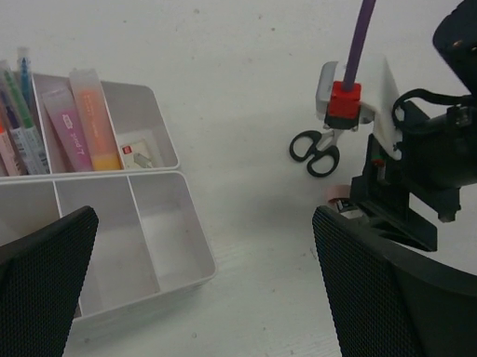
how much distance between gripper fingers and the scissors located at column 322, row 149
31.5 cm
